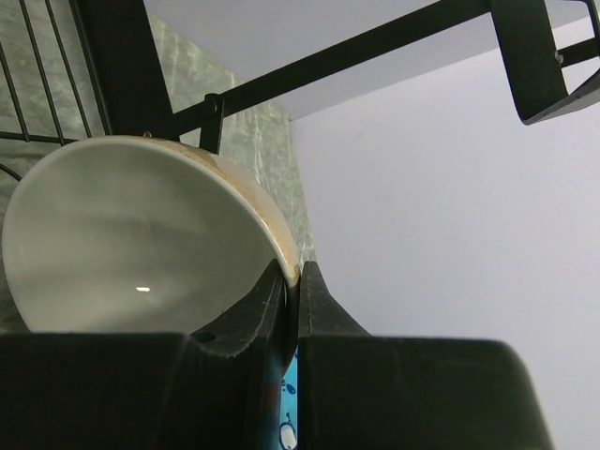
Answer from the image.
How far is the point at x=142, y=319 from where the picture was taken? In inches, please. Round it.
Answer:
Roughly 7 inches.
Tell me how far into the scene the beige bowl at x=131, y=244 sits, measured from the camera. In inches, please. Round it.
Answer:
Roughly 7 inches from the viewpoint.
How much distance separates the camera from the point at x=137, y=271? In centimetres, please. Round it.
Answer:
It's about 17 centimetres away.
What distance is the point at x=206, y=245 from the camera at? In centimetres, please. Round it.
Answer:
17 centimetres or so.
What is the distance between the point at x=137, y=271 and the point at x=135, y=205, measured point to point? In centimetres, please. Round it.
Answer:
Best guess: 3 centimetres.
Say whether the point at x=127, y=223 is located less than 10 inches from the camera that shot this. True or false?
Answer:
True.
